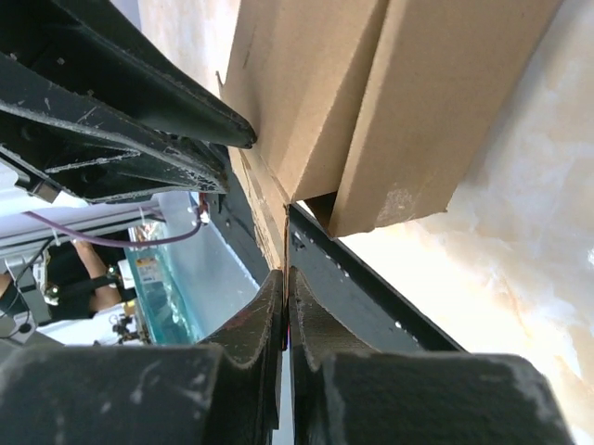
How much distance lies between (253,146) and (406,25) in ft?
0.281

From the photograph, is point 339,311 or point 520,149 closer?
point 520,149

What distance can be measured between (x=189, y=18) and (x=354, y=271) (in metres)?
0.347

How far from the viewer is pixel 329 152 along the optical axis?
12.0 centimetres

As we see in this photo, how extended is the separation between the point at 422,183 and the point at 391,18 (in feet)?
0.213

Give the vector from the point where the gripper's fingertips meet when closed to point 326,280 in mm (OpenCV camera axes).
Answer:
(27, 24, 144)

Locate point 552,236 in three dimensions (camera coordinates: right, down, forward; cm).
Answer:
(10.0, 0.4, 14.1)

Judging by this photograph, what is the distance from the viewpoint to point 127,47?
13.4cm

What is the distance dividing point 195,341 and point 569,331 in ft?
2.482

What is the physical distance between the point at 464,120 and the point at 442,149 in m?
0.012

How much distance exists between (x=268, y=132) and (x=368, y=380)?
0.127 meters

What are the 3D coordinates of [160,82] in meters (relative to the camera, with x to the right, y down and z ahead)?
(-0.053, -0.056, 0.140)

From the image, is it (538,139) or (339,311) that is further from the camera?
(339,311)

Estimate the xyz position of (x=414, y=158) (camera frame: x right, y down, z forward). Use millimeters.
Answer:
(41, -23, 127)

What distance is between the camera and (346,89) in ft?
0.345

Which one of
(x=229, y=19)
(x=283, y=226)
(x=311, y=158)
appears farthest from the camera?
(x=229, y=19)

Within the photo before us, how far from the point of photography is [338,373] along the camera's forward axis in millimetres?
33

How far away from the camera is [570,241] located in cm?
13.6

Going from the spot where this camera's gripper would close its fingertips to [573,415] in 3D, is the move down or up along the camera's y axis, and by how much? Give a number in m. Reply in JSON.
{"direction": "down", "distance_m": 0.060}

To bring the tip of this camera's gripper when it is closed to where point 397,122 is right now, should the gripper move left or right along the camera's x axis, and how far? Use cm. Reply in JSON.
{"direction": "right", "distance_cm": 3.5}

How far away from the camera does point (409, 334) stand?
0.741 ft

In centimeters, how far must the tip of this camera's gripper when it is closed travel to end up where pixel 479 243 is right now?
9.2

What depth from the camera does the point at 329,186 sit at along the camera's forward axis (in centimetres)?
13.0

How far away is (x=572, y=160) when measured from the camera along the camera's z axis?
0.424ft

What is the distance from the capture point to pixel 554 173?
0.443ft

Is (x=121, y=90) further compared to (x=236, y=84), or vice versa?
(x=236, y=84)

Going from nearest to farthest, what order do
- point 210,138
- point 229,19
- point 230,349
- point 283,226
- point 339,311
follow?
point 230,349 → point 283,226 → point 210,138 → point 339,311 → point 229,19
